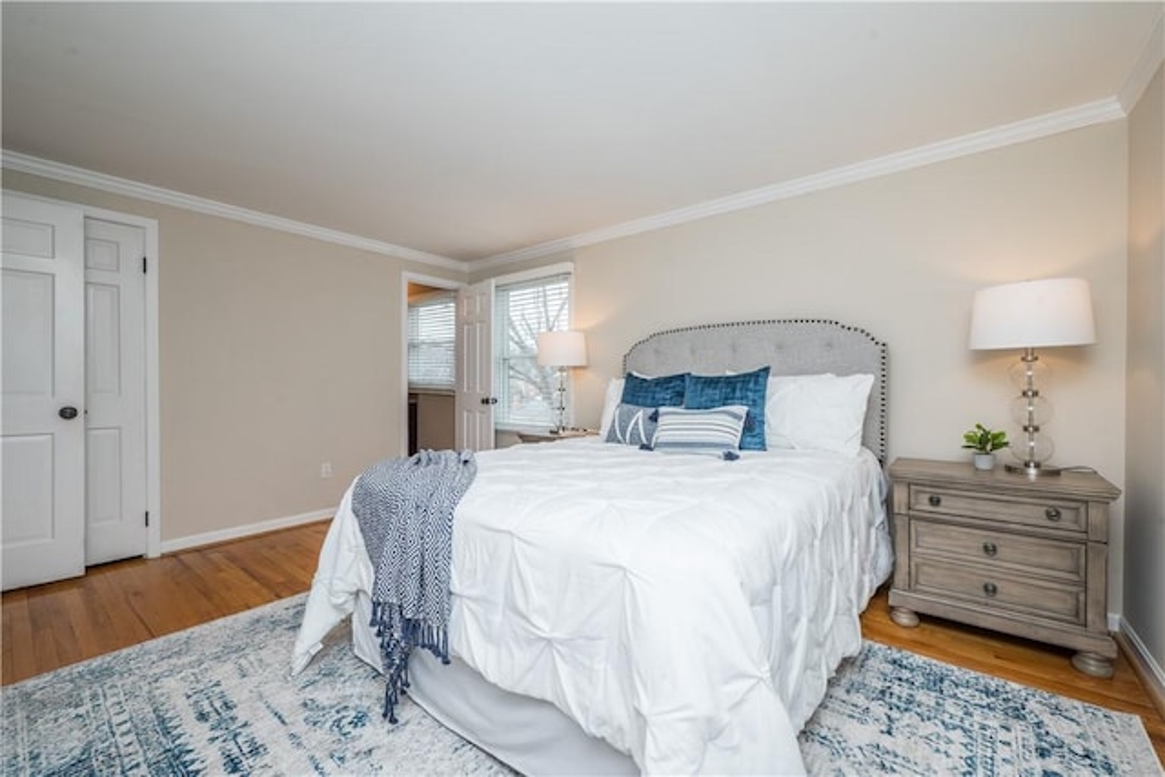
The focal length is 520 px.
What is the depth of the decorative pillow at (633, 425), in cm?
290.0
